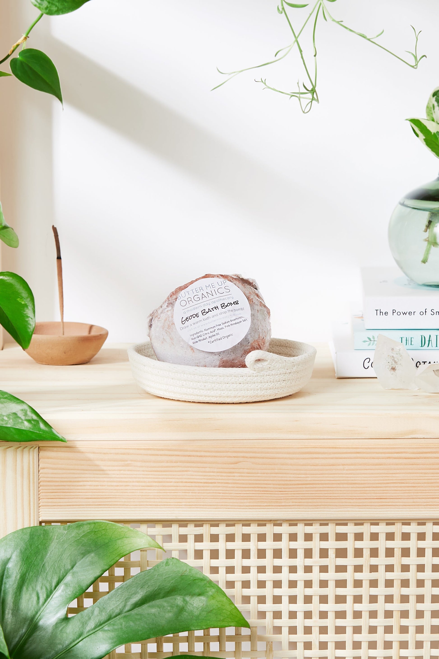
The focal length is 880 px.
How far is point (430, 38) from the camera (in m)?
0.813
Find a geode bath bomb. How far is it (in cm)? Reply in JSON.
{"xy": [211, 322], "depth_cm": 64.2}
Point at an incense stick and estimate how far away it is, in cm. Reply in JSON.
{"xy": [58, 275], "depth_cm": 77.2}
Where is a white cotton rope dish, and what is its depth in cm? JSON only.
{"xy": [227, 381], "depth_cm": 62.7}
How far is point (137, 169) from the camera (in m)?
0.839
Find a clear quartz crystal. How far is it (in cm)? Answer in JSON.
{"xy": [393, 364], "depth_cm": 66.7}
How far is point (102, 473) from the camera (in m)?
0.614
